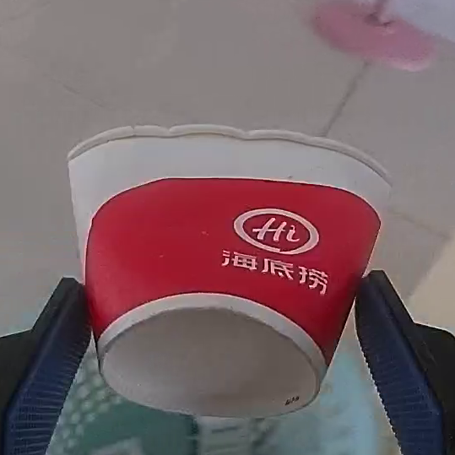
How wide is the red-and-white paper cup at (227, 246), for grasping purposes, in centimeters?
6.2
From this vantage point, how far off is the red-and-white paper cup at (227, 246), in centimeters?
10.8
